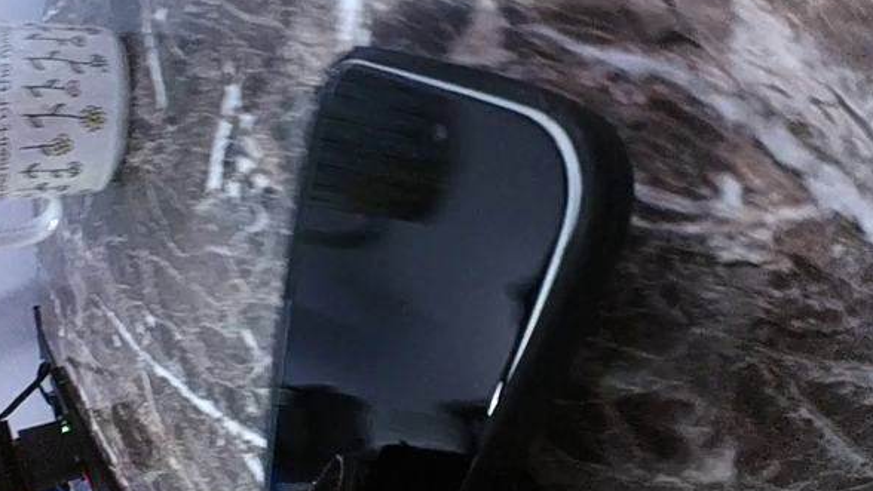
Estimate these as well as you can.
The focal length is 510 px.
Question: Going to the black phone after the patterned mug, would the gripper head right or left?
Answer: right

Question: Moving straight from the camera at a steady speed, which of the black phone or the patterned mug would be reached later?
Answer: the patterned mug

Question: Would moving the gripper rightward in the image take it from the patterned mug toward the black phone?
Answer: yes

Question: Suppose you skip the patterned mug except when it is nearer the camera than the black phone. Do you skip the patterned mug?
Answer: yes

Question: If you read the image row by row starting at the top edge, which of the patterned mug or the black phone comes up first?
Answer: the patterned mug

